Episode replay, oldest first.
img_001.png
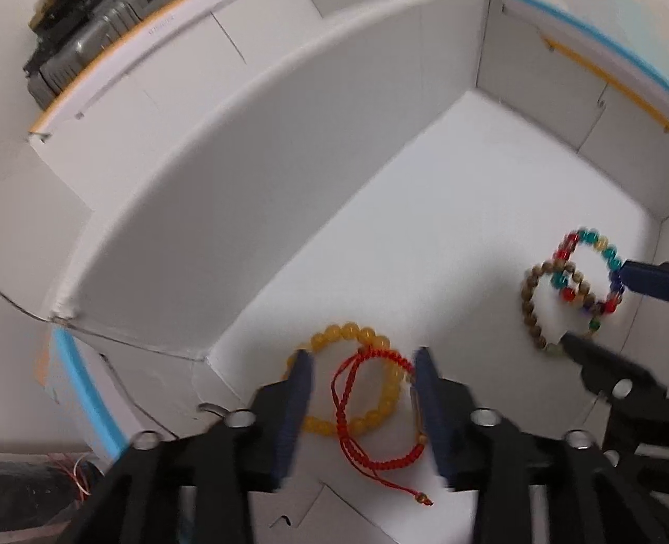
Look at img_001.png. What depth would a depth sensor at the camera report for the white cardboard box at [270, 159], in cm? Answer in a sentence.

The white cardboard box at [270, 159] has a depth from the camera of 14.5 cm.

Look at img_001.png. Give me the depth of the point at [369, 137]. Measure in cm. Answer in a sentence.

Looking through the camera, the point at [369, 137] is about 19.3 cm away.

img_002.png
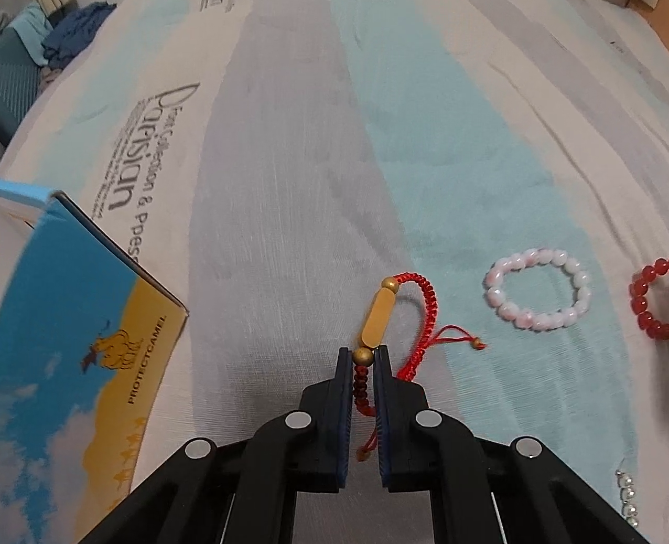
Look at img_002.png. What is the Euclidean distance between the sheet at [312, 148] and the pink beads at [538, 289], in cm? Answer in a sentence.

The actual distance between the sheet at [312, 148] and the pink beads at [538, 289] is close to 19.9 cm.

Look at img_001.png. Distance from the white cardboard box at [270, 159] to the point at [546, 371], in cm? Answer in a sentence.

The distance of the point at [546, 371] from the white cardboard box at [270, 159] is about 19.8 cm.

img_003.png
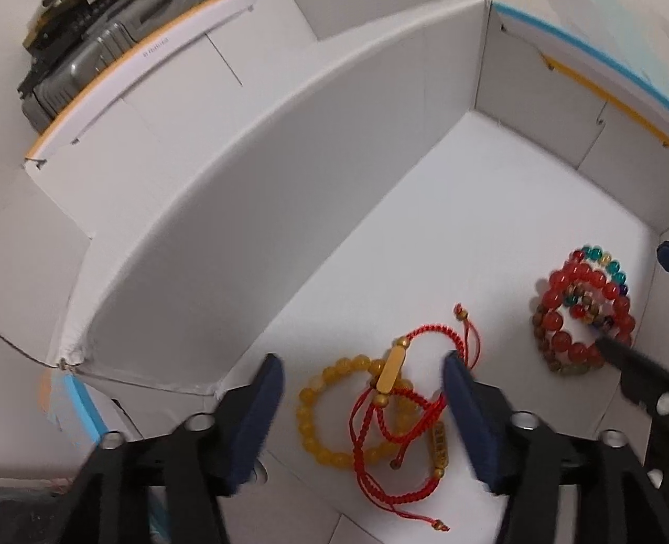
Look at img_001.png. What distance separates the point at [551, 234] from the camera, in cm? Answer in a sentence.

The point at [551, 234] sits 19.0 cm from the camera.

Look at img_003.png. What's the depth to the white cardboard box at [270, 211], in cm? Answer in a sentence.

Measured from the camera, the white cardboard box at [270, 211] is 14.8 cm away.

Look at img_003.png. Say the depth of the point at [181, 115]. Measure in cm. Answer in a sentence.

The point at [181, 115] lies at roughly 27.3 cm from the camera.

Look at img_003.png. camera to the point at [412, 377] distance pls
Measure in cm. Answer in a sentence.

From where the picture was taken, the point at [412, 377] is about 17.9 cm away.

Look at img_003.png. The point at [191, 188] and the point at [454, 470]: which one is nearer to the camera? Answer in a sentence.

For the point at [191, 188] versus the point at [454, 470], closer to the camera is the point at [191, 188].

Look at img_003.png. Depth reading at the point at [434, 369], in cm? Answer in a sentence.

Seen from the camera, the point at [434, 369] lies at a depth of 17.9 cm.

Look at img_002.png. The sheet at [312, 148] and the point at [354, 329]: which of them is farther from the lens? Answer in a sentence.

Of the pair the sheet at [312, 148] and the point at [354, 329], the one farther out is the sheet at [312, 148].

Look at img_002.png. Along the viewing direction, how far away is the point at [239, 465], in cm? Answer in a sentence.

Along the camera's viewing axis, the point at [239, 465] is 6.8 cm out.

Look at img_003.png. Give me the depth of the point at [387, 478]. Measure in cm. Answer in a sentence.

Measured from the camera, the point at [387, 478] is 15.7 cm away.

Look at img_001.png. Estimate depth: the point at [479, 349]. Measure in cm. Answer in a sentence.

The estimated depth of the point at [479, 349] from the camera is 17.4 cm.

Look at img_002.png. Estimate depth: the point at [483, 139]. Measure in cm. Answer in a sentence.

In camera coordinates, the point at [483, 139] has a depth of 25.0 cm.

